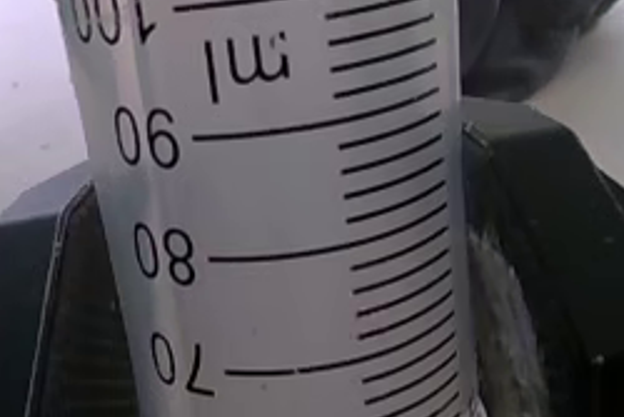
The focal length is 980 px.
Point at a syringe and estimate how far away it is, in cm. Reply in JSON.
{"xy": [265, 93], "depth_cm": 7.5}
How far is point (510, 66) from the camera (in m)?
0.43
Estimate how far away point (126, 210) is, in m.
0.08
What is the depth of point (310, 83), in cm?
7.5
